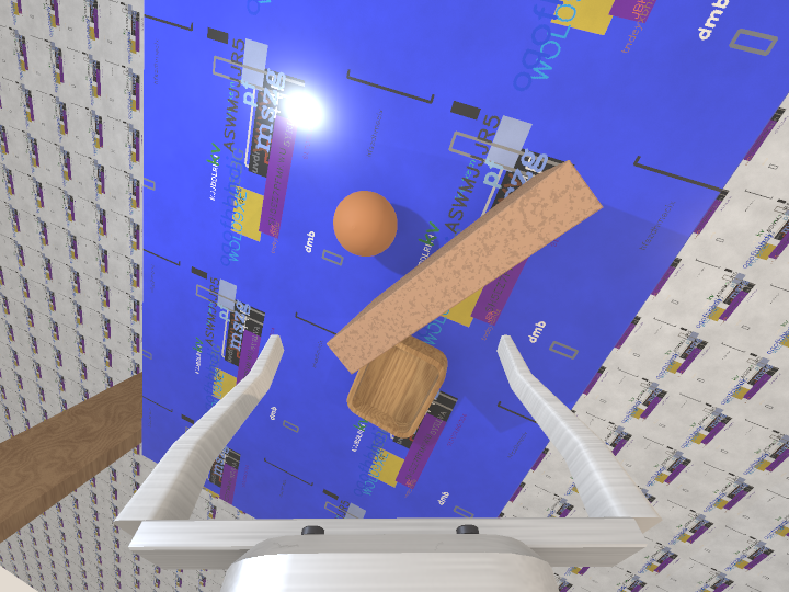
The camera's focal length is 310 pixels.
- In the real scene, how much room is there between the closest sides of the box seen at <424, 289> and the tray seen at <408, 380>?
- 1.0 centimetres
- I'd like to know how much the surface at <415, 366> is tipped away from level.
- 0°
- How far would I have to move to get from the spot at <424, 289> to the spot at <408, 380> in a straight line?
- 20.5 centimetres
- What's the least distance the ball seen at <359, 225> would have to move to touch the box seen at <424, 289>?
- 3.5 centimetres
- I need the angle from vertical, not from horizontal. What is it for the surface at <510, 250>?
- 90°
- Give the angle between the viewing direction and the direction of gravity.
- 23°
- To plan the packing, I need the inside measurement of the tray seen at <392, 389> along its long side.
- 11.2 centimetres
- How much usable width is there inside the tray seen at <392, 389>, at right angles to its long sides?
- 8.3 centimetres
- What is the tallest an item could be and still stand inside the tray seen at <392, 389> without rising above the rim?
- 2.1 centimetres
